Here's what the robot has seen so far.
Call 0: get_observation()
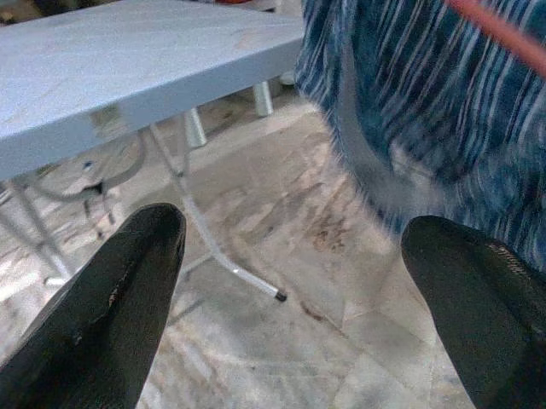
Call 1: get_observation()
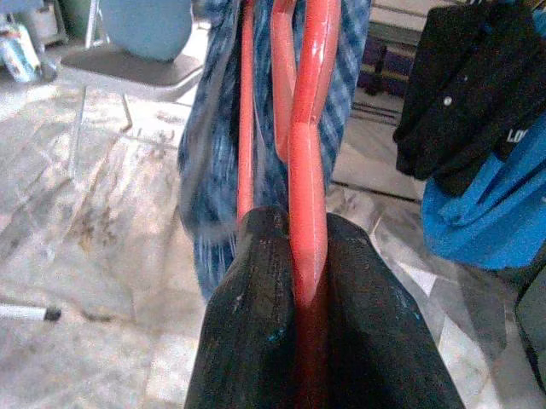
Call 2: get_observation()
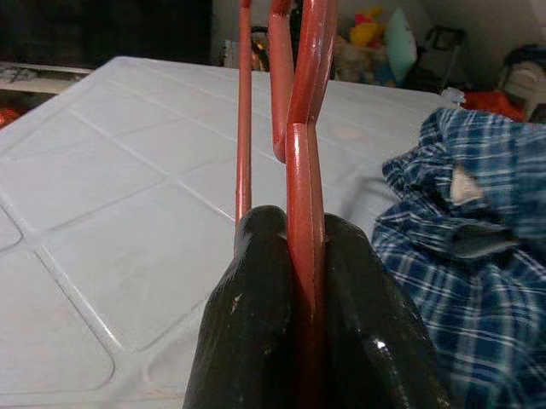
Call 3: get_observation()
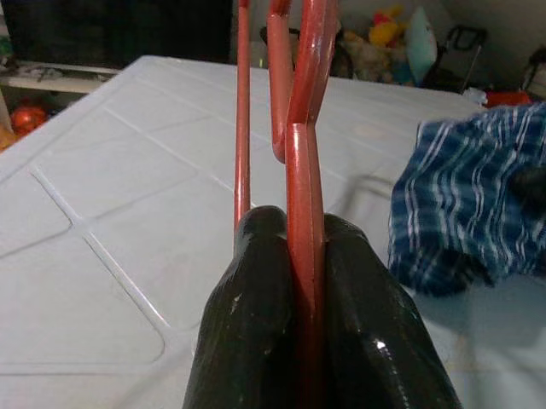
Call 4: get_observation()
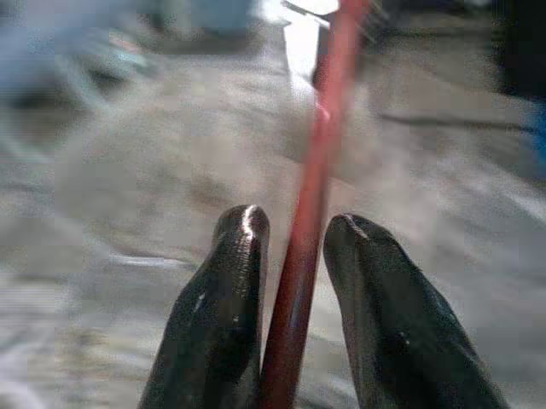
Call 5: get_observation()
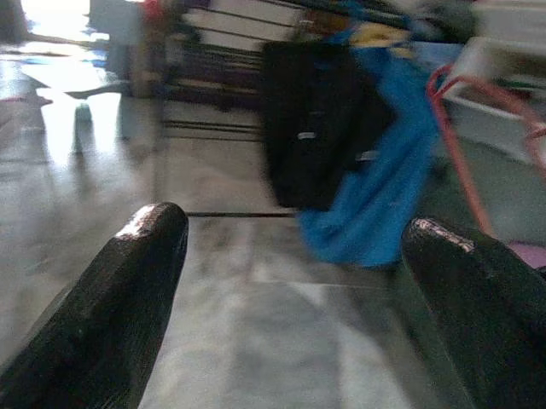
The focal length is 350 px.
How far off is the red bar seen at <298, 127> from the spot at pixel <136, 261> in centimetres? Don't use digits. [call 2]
Seventeen centimetres
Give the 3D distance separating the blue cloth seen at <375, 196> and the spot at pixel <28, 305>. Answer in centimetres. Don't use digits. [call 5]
Ninety-six centimetres
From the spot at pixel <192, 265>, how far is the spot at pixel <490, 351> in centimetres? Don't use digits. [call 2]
Seventeen centimetres
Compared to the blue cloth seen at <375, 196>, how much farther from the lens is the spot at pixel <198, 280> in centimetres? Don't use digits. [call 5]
Twenty-two centimetres
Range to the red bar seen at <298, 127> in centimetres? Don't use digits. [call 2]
Nine centimetres
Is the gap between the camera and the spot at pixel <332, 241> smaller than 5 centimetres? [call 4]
No
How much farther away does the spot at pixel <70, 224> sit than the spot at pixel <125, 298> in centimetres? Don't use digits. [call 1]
Fifteen centimetres
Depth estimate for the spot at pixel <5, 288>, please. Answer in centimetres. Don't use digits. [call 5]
Ninety-four centimetres
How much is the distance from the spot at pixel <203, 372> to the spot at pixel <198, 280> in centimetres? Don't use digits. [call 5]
Thirty centimetres
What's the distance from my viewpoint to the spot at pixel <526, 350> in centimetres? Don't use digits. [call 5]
Six centimetres
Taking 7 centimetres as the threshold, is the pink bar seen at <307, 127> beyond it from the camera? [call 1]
Yes
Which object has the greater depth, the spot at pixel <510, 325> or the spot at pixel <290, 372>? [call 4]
The spot at pixel <510, 325>
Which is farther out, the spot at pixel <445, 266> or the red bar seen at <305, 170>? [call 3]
The spot at pixel <445, 266>
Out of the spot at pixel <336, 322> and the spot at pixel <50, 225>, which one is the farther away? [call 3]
The spot at pixel <50, 225>
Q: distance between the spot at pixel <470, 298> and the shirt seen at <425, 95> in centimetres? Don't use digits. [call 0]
Nineteen centimetres
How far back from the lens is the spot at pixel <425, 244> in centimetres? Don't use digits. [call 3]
Twenty centimetres
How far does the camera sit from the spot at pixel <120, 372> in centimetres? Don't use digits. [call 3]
Fifteen centimetres
